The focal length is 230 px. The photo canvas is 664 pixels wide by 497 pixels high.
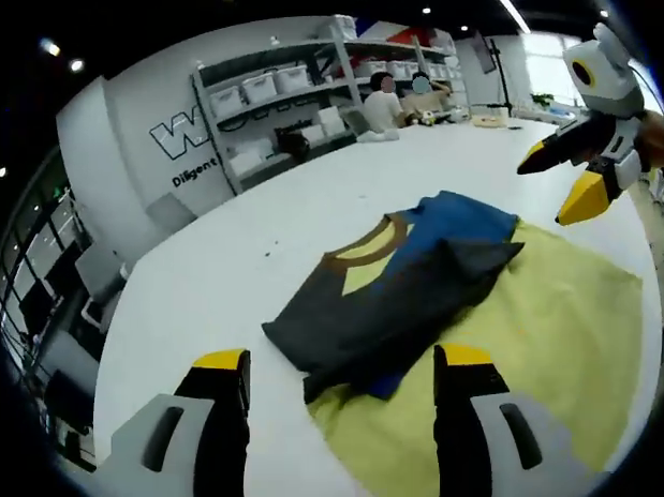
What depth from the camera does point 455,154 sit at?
0.56 m

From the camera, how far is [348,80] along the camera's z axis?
1.93 metres

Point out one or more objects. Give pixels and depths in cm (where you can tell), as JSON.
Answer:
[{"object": "yellow template sheet", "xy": [550, 325]}, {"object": "garment", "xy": [396, 297], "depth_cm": 21.3}, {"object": "large white table", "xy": [239, 260], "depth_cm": 39.5}]

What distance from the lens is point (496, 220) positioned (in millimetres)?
245

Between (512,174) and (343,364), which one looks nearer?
(343,364)

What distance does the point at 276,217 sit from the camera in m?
0.51

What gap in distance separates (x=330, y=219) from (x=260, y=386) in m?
0.31

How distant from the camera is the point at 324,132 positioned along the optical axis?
2158 millimetres

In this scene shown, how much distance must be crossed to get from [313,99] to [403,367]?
3065 millimetres

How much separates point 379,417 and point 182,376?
0.23 meters

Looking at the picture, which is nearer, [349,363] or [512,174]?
[349,363]

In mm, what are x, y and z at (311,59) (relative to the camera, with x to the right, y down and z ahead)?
(-292, -2440, 2175)

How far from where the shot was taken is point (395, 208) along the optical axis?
15.11 inches

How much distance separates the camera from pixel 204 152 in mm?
2008

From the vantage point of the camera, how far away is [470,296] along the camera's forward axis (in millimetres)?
183

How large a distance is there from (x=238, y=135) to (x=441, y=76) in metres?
3.28

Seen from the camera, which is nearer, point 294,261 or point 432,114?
point 294,261

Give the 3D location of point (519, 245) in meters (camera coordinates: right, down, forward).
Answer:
(0.213, -0.003, 0.194)
